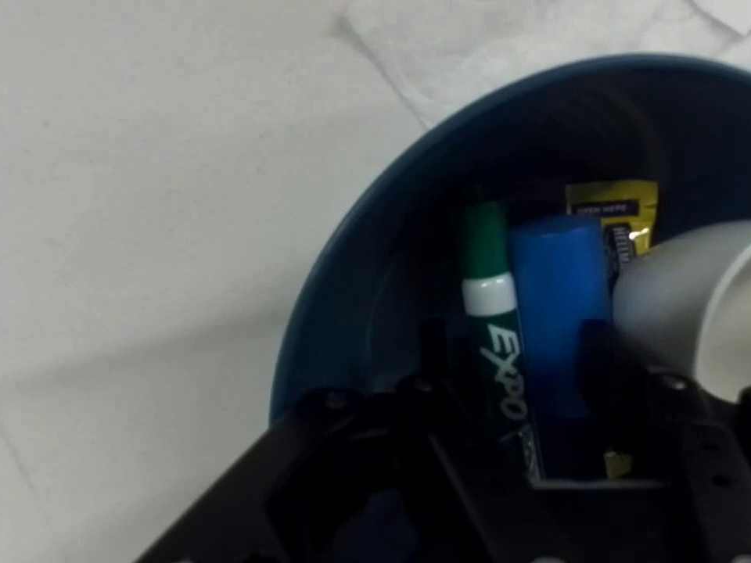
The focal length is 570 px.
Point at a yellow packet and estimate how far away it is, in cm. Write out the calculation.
Location: (623, 200)
Edges: (611, 181), (617, 273)
Size in the image = √((617 - 611)² + (273 - 181)²) = 92 px
Actual size ≈ 2.9 cm
Distance = focal length · actual size / size in the image = 570 · 2.9 / 92 = 18.0 cm
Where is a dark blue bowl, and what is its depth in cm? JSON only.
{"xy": [675, 120], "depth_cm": 15.1}
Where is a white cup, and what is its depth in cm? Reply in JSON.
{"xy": [741, 299], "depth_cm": 16.4}
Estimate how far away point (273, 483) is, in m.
0.094
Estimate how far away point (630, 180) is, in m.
0.176
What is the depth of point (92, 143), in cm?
16.2
